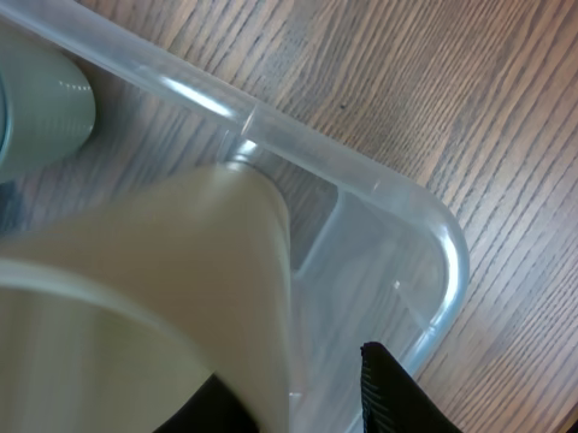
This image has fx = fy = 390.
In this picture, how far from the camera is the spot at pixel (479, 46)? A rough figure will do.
21 centimeters
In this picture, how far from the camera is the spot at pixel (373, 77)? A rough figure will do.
22 centimeters
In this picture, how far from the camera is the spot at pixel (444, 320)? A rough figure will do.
10 centimeters
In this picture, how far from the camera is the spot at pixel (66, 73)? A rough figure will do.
19 centimeters
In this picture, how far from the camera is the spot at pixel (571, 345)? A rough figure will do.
26 centimeters
